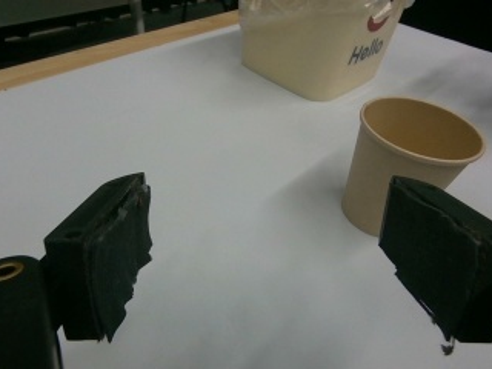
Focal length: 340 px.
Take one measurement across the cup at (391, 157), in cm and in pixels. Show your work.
Actual size ≈ 9.5 cm
Opposite edges: (341, 203), (445, 109)
Apparent size = √((445 - 341)² + (203 - 109)²) = 140 px
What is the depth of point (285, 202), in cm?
26.6
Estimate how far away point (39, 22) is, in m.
1.780
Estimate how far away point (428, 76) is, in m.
0.452
